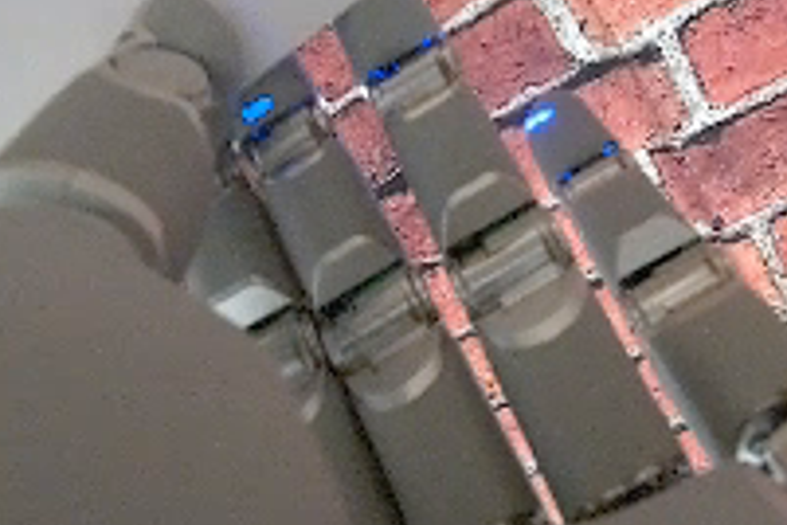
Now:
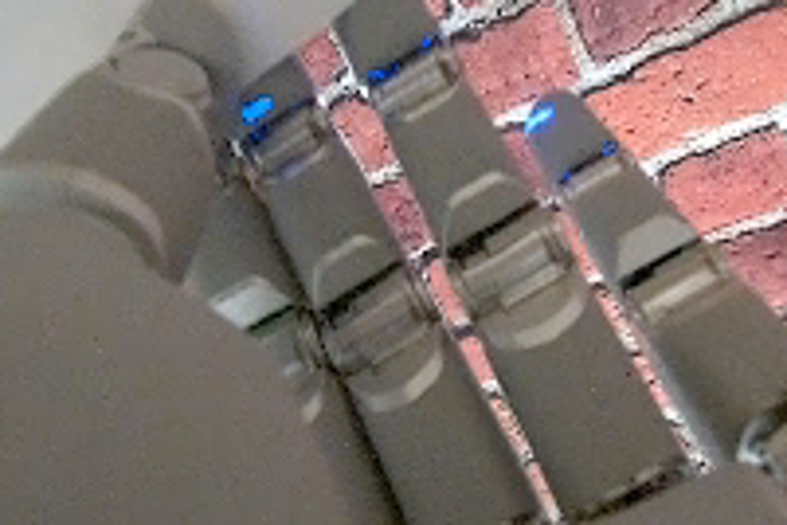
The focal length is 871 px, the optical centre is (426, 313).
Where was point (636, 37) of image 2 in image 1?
out of view
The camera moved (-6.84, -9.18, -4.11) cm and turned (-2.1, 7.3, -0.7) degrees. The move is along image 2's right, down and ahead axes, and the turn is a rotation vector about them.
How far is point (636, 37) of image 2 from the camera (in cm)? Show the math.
Match in image 1: out of view, so can't triangulate
Depth by eye ≈ 53.9 cm
